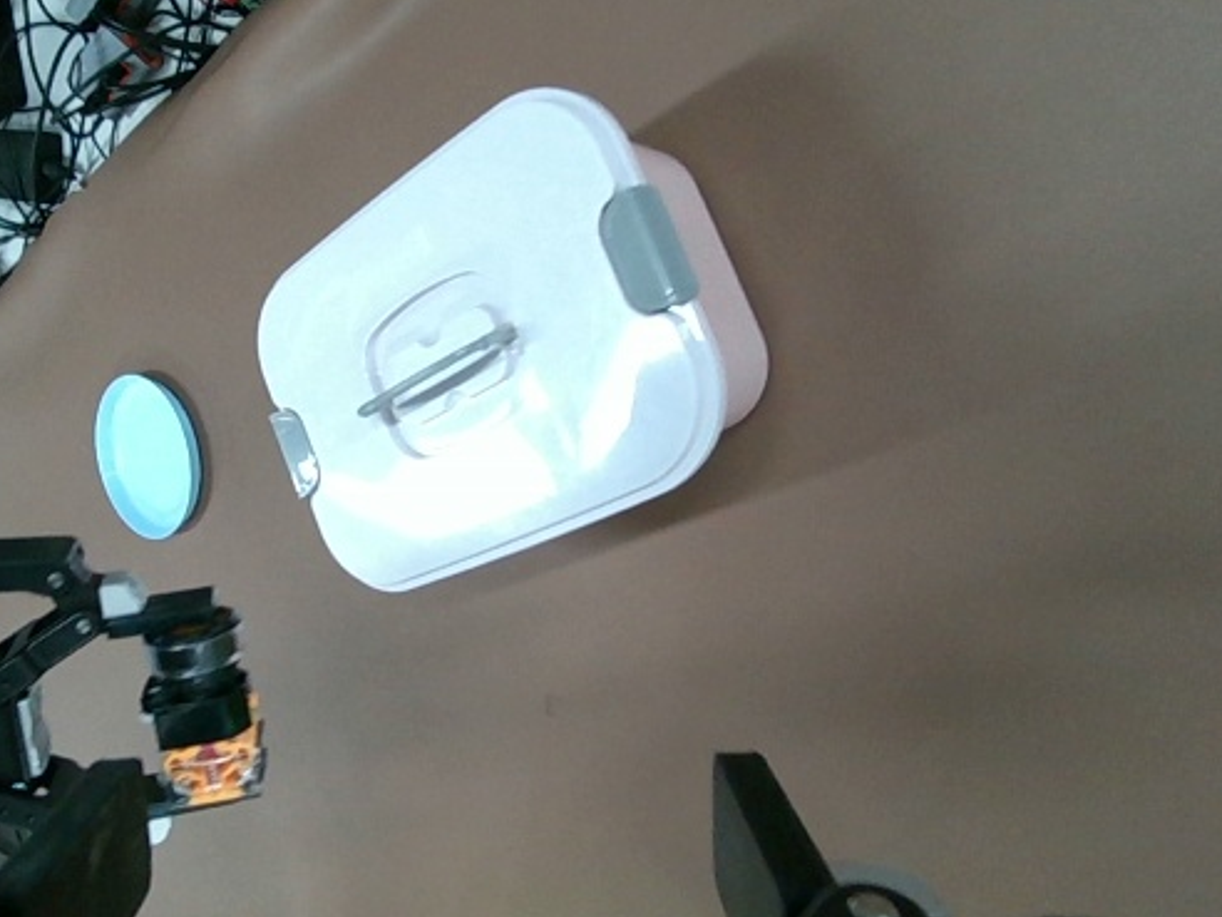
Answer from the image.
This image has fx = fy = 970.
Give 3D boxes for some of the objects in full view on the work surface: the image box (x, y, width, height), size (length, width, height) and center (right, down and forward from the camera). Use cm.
1. white plastic storage box: [258, 89, 509, 502], [31.8, 23.3, 15.9], [-5.6, -6.9, 63.8] cm

